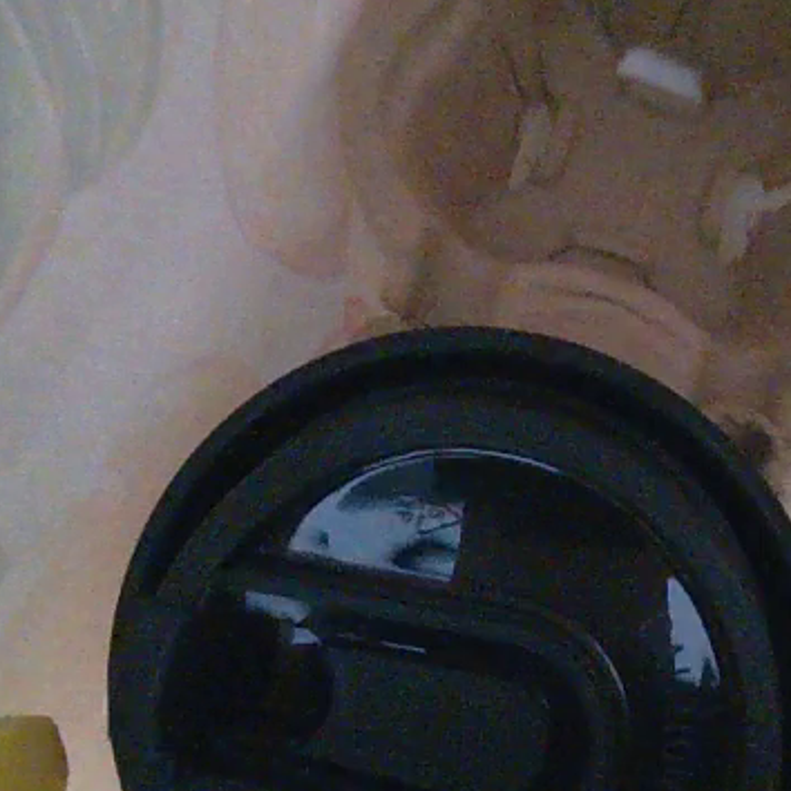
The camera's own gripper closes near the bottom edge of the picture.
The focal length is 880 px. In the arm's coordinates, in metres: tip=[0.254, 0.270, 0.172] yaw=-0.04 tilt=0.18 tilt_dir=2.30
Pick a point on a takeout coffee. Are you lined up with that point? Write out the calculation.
Takeout coffee: pixel (474, 664)
Spot straight below the gripper: (520, 697)
Offset right in the picture ≈ -0.006 m
Offset up in the picture ≈ 0.003 m
Picture right, in the arm's axes = (cos(yaw), sin(yaw)) = (cos(-0.04), sin(-0.04)) = (0.999, -0.040)
Picture up, in the arm's axes = (-sin(yaw), cos(yaw)) = (0.040, 0.999)
Move = offset right × picture right + offset up × picture up = -0.006 × (0.999, -0.040) + 0.003 × (0.040, 0.999) = (-0.006, 0.003) m
New position = tip + move = (0.254, 0.270) + (-0.006, 0.003) = (0.248, 0.273) m
Length of the move = √((-0.006)² + 0.003²) = 0.007 m
Lined up (within 0.02 m)? 0.007 < 0.02, so yes
